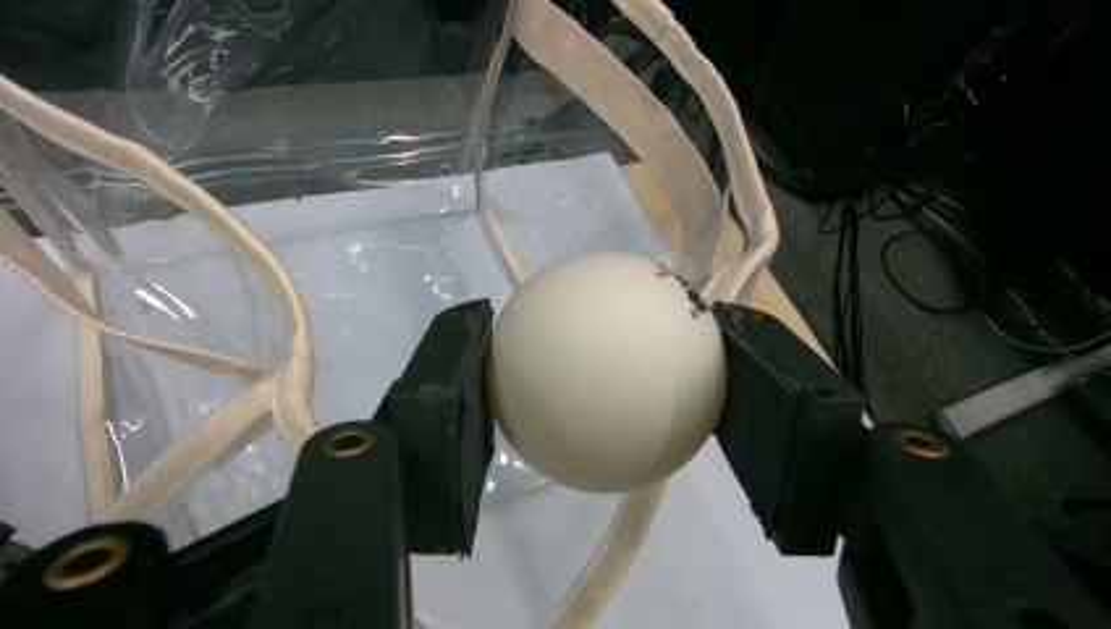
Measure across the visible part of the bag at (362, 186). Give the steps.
True size ≈ 22.1 cm
Edge pixels: (68, 314), (694, 44)
Apparent size = √((694 − 68)² + (314 − 44)²) = 682 px
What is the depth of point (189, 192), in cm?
14.9
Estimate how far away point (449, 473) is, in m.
0.07
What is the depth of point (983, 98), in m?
1.44
